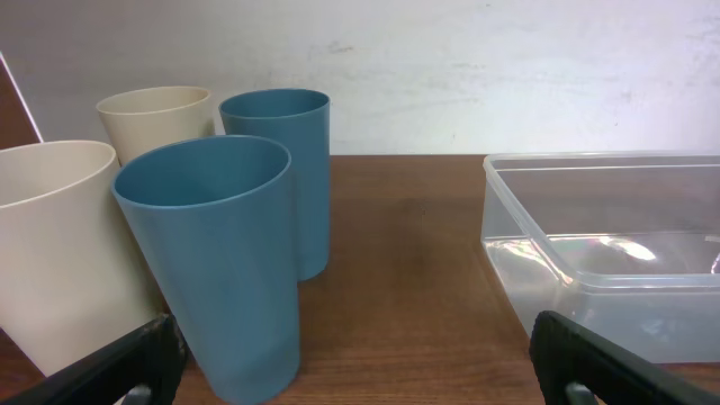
The side of the gripper that the container at pixel x=601, y=219 is on is the right.
For the fingertips to be even with the container at pixel x=601, y=219, the arm must advance two hundred eighty-five millimetres.
